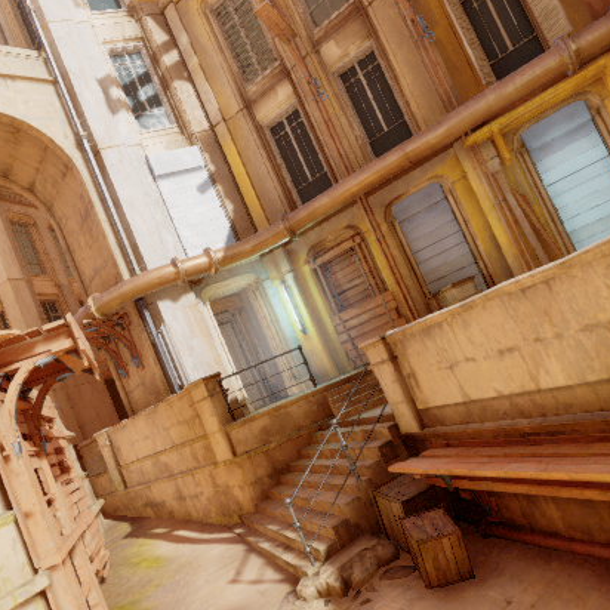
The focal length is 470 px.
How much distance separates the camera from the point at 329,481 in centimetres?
759

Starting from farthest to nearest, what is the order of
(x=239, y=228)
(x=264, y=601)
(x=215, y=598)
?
(x=239, y=228) → (x=215, y=598) → (x=264, y=601)

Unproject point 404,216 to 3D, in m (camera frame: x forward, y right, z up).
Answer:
(12.39, 2.36, 2.07)

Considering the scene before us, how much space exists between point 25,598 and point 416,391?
5.77 m

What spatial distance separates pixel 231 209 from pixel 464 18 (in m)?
6.84

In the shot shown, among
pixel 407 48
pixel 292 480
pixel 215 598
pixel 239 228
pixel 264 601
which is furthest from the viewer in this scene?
pixel 239 228

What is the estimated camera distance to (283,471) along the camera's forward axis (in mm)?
9714

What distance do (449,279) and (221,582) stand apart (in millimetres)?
8533

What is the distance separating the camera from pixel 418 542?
534 cm

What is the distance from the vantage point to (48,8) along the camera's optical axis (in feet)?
43.0

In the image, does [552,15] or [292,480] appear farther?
[552,15]

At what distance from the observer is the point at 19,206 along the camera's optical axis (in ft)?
67.5

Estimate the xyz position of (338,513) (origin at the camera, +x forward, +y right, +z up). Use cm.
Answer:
(684, 48, -311)

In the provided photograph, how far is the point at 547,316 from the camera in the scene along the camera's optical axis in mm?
4902

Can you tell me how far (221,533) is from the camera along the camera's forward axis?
9800 millimetres

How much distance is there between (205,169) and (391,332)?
8872 millimetres

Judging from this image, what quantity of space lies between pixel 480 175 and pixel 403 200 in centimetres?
183

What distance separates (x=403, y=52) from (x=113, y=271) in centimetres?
884

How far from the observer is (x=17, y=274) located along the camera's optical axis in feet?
60.1

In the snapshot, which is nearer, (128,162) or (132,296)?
(132,296)

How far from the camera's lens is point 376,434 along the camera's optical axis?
758cm

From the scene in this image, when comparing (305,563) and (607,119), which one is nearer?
(305,563)

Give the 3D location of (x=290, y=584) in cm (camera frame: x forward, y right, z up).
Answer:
(641, -20, -402)
